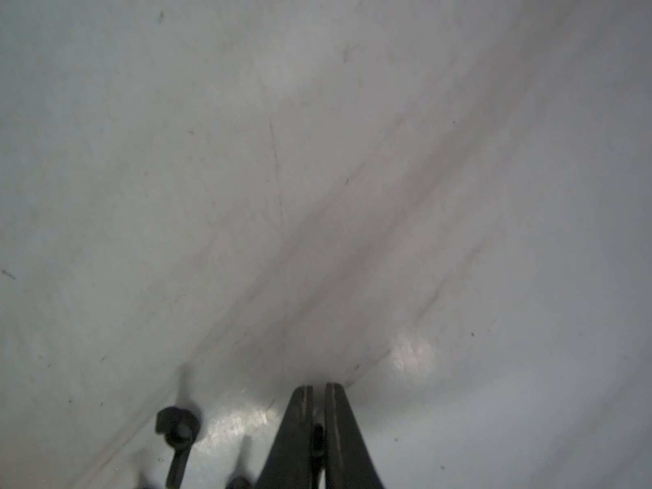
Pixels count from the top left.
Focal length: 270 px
Depth of the surface at (325,113) from the viewer? Measure in centimetres. Number only.
8.6
Give me the direct distance from the surface at (403,359) to the surface at (325,113). Measure in centimetres. Number only.
8.1
What is the depth value of the surface at (403,359)? Measure in centimetres. Number only.
9.6
